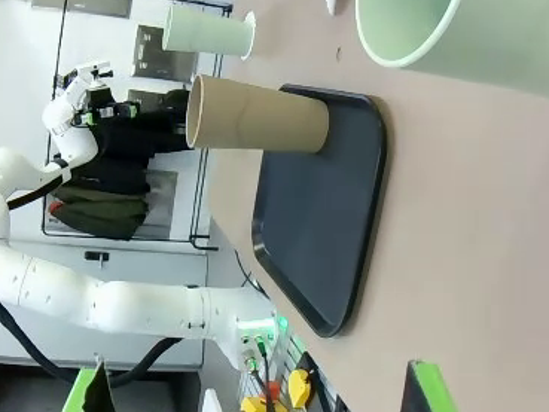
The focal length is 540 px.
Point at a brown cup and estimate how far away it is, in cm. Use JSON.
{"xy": [232, 113], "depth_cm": 58.3}
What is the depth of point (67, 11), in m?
3.863
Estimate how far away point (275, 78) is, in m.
0.832
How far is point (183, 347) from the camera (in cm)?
476.2
